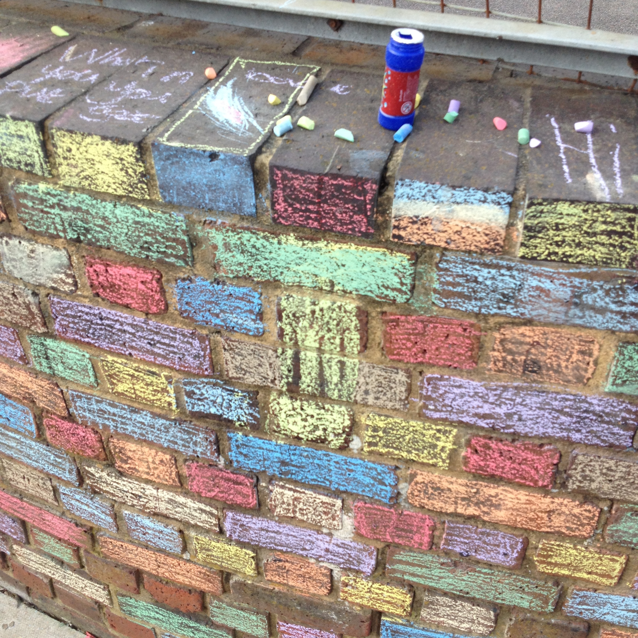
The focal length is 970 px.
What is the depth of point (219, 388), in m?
1.14
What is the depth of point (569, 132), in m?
1.00
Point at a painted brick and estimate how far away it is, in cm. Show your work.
Pixel: (313, 263)
Opposite edges: (212, 244), (413, 280)
Span in the image = sqrt((413 - 212)**2 + (280 - 244)**2) = 204 px
Real span ~ 21.4 cm
Depth = focal length * real span / span in the image = 970 * 21.4 / 204 = 101.8 cm
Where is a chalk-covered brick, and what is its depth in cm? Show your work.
Pixel: (503, 504)
Opposite edges: (409, 487), (595, 523)
Span in the image = sqrt((595 - 409)**2 + (523 - 487)**2) = 189 px
Real span ~ 21.7 cm
Depth = focal length * real span / span in the image = 970 * 21.7 / 189 = 111.4 cm
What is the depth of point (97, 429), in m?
1.26
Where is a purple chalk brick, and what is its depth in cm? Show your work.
Pixel: (300, 541)
Opposite edges: (224, 521), (376, 562)
Span in the image = sqrt((376 - 224)**2 + (562 - 521)**2) = 157 px
Real span ~ 20.0 cm
Depth = focal length * real span / span in the image = 970 * 20.0 / 157 = 123.6 cm
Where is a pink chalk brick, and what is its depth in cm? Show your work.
Pixel: (511, 460)
Opposite edges: (464, 453), (555, 467)
Span in the image = sqrt((555 - 464)**2 + (467 - 453)**2) = 92 px
Real span ~ 10.2 cm
Depth = focal length * real span / span in the image = 970 * 10.2 / 92 = 107.5 cm
